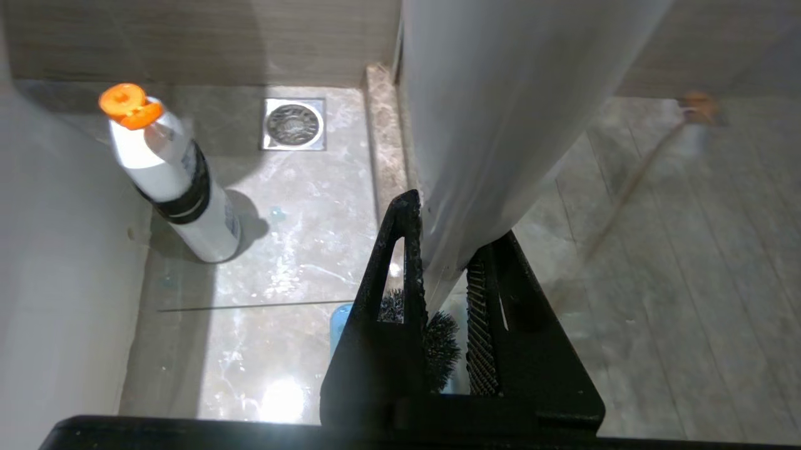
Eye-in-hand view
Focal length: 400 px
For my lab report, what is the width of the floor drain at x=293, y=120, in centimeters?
The true width of the floor drain at x=293, y=120 is 9.2 cm.
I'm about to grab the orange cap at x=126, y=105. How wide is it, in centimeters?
The orange cap at x=126, y=105 measures 3.2 cm across.
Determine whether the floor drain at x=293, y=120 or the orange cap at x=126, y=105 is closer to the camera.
The floor drain at x=293, y=120 and the orange cap at x=126, y=105 differ in depth, and the closer of them is the orange cap.
